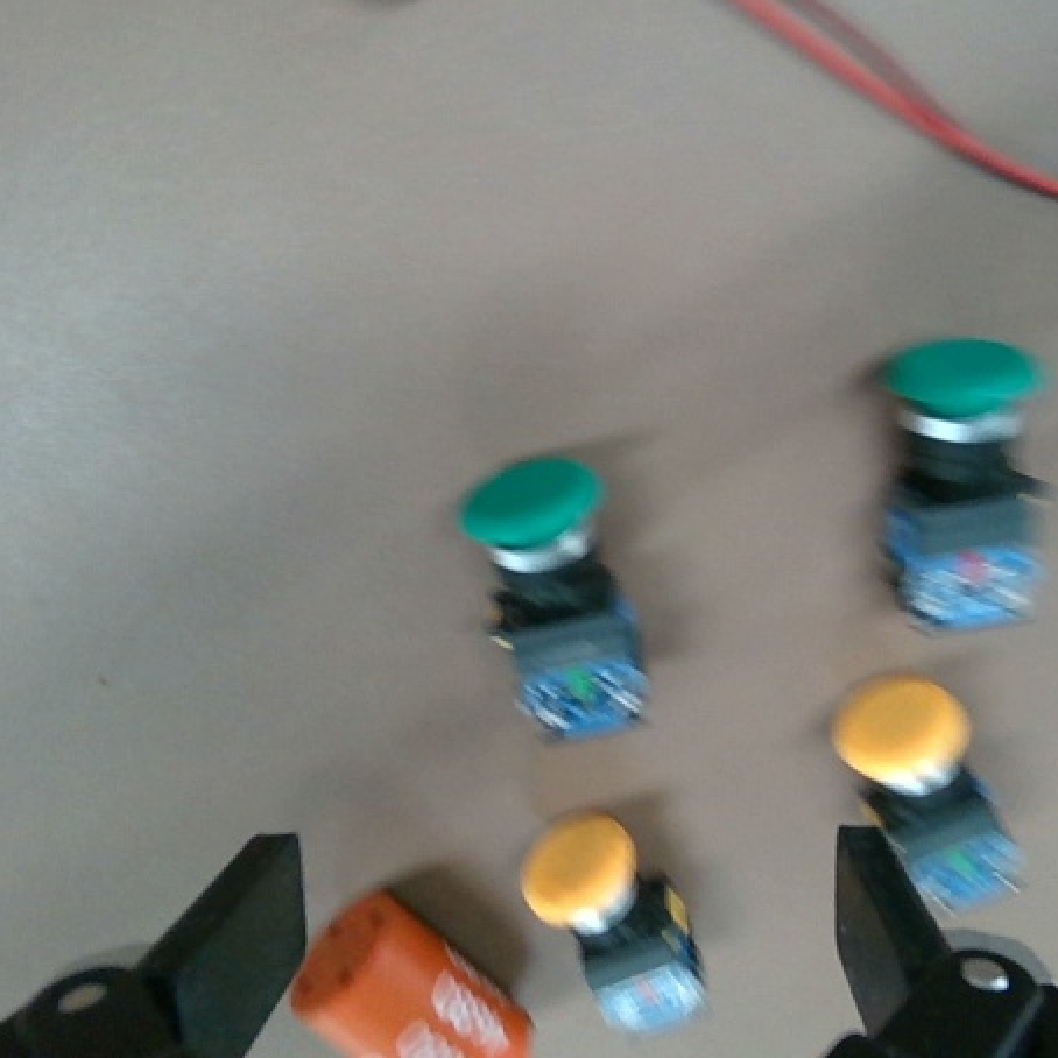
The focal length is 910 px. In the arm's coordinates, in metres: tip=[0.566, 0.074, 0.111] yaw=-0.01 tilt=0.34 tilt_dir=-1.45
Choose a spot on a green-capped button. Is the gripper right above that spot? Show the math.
Green-capped button: at (527, 504)
Going straight down, the gripper lands at: (577, 592)
Gap right in the picture ≈ -0.012 m
Gap up in the picture ≈ 0.027 m
Picture right, in the arm's axes = (cos(yaw), sin(yaw)) = (cos(-0.01), sin(-0.01)) = (1.000, -0.010)
Picture up, in the arm's axes = (-sin(yaw), cos(yaw)) = (0.010, 1.000)
Move = gap right * picture right + gap up * picture up = -0.012 * (1.000, -0.010) + 0.027 * (0.010, 1.000) = (-0.012, 0.027) m
Goal = tip + move = (0.566, 0.074) + (-0.012, 0.027) = (0.554, 0.101) m
Distance to move = sqrt((-0.012)^2 + 0.027^2) = 0.030 m
Lined up (within 0.02 m)? 0.030 >= 0.02, so no
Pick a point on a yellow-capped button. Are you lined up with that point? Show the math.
Yellow-capped button: at (581, 865)
Going straight down, the gripper lands at: (577, 592)
Gap right in the picture ≈ -0.003 m
Gap up in the picture ≈ -0.104 m
Picture right, in the arm's axes = (cos(yaw), sin(yaw)) = (cos(-0.01), sin(-0.01)) = (1.000, -0.010)
Picture up, in the arm's axes = (-sin(yaw), cos(yaw)) = (0.010, 1.000)
Move = gap right * picture right + gap up * picture up = -0.003 * (1.000, -0.010) + (-0.104) * (0.010, 1.000) = (-0.004, -0.104) m
Goal = tip + move = (0.566, 0.074) + (-0.004, -0.104) = (0.562, -0.030) m
Distance to move = sqrt((-0.004)^2 + (-0.104)^2) = 0.104 m
Lined up (within 0.02 m)? 0.104 >= 0.02, so no
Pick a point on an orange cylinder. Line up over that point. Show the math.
Orange cylinder: at (383, 986)
Going straight down, the gripper lands at: (577, 592)
Gap right in the picture ≈ -0.070 m
Gap up in the picture ≈ -0.138 m
Picture right, in the arm's axes = (cos(yaw), sin(yaw)) = (cos(-0.01), sin(-0.01)) = (1.000, -0.010)
Picture up, in the arm's axes = (-sin(yaw), cos(yaw)) = (0.010, 1.000)
Move = gap right * picture right + gap up * picture up = -0.070 * (1.000, -0.010) + (-0.138) * (0.010, 1.000) = (-0.071, -0.137) m
Goal = tip + move = (0.566, 0.074) + (-0.071, -0.137) = (0.495, -0.063) m
Distance to move = sqrt((-0.071)^2 + (-0.137)^2) = 0.154 m
Lined up to begin with (within 0.02 m)? 0.154 >= 0.02, so no
